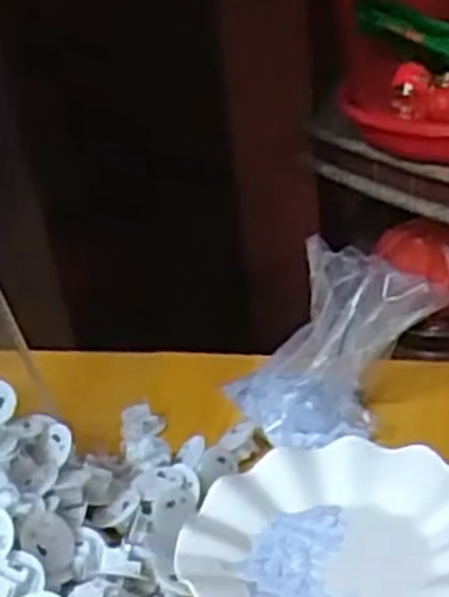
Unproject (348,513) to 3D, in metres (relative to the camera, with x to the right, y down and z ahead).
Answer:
(0.077, 0.133, 0.554)

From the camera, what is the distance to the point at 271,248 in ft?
4.398

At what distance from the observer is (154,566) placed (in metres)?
0.505

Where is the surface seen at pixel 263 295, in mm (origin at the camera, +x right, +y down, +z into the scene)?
(59, -2, 1398)

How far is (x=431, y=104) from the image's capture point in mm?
1057

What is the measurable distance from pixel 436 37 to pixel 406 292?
60.9 centimetres

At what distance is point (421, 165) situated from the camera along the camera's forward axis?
3.321 feet

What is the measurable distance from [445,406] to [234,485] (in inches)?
7.90

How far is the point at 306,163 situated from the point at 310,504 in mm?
767

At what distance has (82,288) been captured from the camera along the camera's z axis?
1337mm

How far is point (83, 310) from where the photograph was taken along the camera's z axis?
1.369 meters

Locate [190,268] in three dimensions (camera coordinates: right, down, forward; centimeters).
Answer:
(-4.6, -3.8, 131.3)

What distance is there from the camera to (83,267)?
4.265 feet

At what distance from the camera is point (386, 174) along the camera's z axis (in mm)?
1069

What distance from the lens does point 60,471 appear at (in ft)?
1.800

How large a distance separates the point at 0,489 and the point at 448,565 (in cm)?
25.3

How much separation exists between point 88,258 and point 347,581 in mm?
844

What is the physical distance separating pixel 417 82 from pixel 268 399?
56.1 centimetres
